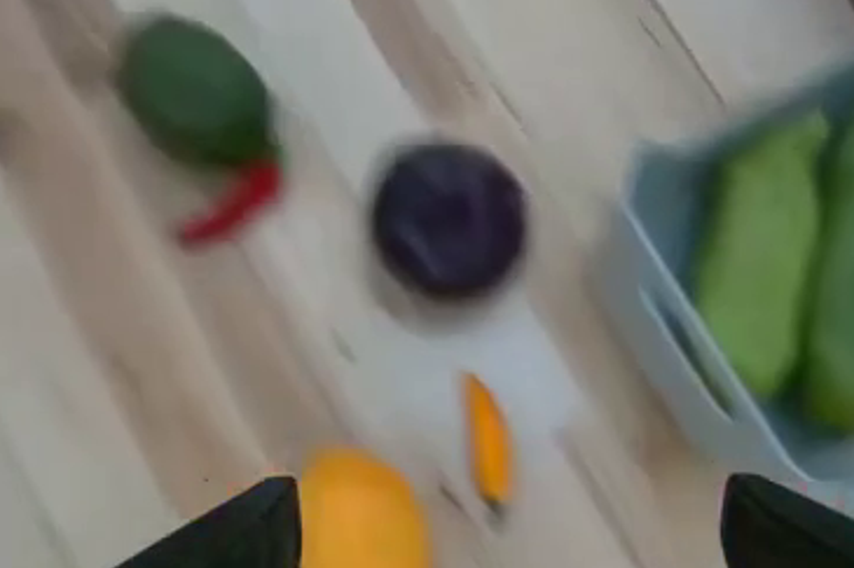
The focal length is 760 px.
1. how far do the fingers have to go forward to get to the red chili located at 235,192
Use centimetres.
~24.3 centimetres
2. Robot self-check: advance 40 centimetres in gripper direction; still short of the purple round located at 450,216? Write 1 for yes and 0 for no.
0
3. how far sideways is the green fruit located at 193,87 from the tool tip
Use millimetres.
left: 110 millimetres
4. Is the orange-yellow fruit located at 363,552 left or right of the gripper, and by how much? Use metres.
left: 0.039 metres
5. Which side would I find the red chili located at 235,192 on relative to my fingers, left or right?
left
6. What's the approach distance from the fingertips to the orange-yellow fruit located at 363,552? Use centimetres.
~12.9 centimetres
